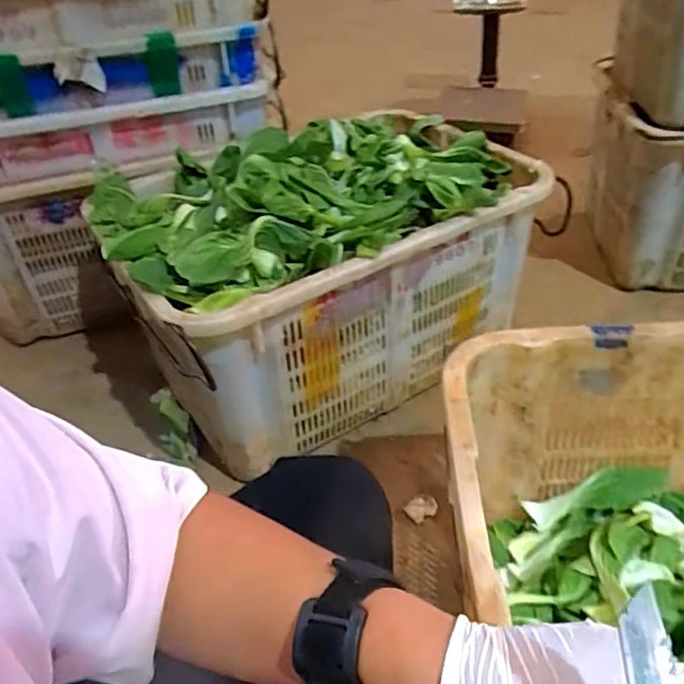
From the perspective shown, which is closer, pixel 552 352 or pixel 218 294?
pixel 552 352

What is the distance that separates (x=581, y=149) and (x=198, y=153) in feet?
4.33

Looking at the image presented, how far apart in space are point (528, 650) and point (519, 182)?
0.87 metres

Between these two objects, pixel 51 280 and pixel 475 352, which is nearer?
pixel 475 352

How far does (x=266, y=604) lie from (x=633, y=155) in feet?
3.89

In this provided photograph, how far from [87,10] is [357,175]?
19.31 inches

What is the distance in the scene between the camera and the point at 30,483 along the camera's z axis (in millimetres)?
268

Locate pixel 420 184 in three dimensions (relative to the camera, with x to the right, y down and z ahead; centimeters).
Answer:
(11.5, -23.2, 90.2)

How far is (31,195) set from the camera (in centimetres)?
108.5

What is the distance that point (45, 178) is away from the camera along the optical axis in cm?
107.1

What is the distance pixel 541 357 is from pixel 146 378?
0.81 meters

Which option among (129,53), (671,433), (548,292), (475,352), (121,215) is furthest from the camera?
(548,292)

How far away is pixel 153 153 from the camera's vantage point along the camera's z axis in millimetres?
1104

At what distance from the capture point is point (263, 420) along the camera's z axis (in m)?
0.90

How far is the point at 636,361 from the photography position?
0.69 meters

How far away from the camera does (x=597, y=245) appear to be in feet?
4.59

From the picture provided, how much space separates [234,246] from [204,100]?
388 millimetres

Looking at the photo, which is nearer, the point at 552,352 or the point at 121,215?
the point at 552,352

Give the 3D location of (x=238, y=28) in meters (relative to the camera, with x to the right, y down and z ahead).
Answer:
(-0.171, -0.516, 1.012)

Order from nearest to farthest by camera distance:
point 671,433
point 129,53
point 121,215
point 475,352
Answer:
point 475,352
point 671,433
point 121,215
point 129,53

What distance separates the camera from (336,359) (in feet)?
2.99

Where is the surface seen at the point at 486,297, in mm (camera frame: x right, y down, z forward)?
(249, -77, 1062)

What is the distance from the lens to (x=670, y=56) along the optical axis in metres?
1.04
